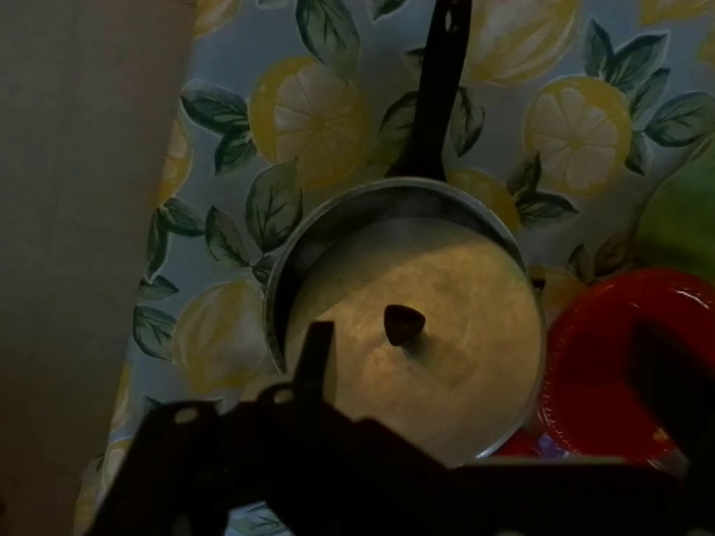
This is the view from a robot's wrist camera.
Given the knob at x=404, y=324 and the spot at pixel x=262, y=166, return the one closer to the camera. Reply in plain English.
Answer: Of the knob at x=404, y=324 and the spot at pixel x=262, y=166, the lower depth value goes to the knob at x=404, y=324.
what depth is the spot at pixel x=691, y=61 at
[cm] Reply in plain English.
Answer: The depth of the spot at pixel x=691, y=61 is 35.1 cm.
Is the spot at pixel x=69, y=465 nearer to the camera than the spot at pixel x=393, y=169, or the other way round? Reply in plain English.
Answer: Comparing the spot at pixel x=393, y=169 with the spot at pixel x=69, y=465, the nearer to the camera is the spot at pixel x=393, y=169.
What is the distance between the knob at x=404, y=324 and the spot at pixel x=262, y=166, measured point to point, in cm? Reply in plain English.
Answer: The distance of the knob at x=404, y=324 from the spot at pixel x=262, y=166 is about 14.6 cm.
